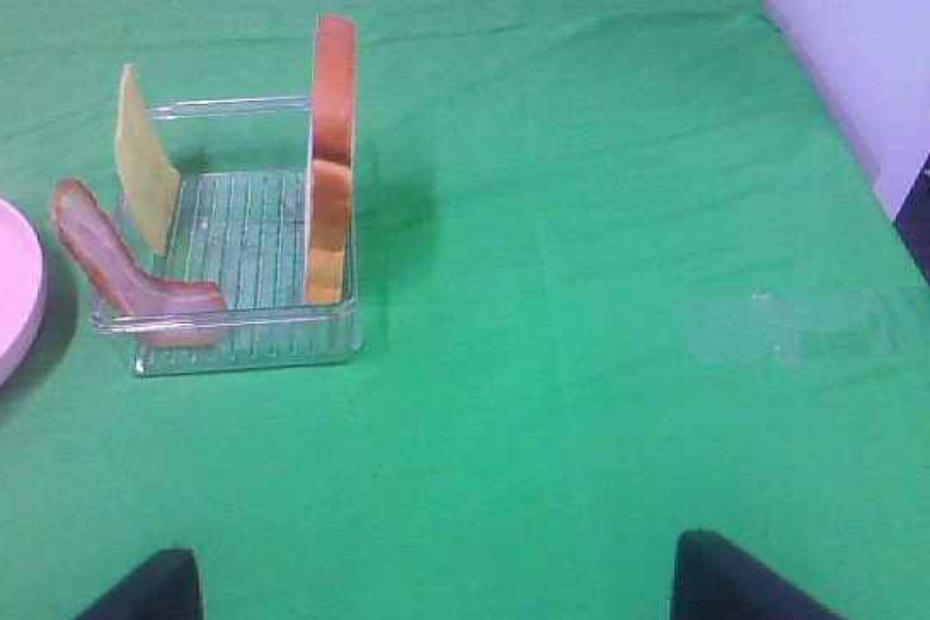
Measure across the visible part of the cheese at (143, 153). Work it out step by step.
True size ~ 10.9 cm
Opposite edges: (125, 65), (165, 253)
Size in pixels = sqrt((165 - 125)**2 + (253 - 65)**2) = 192 px
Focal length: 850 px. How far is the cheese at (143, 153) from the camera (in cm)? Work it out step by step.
Depth = focal length * true size / size in pixels = 850 * 10.9 / 192 = 48.3 cm
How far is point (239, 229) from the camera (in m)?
0.528
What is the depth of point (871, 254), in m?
0.505
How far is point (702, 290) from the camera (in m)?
0.488
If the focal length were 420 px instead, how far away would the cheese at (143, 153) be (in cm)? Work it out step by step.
Depth = focal length * true size / size in pixels = 420 * 10.9 / 192 = 23.8 cm
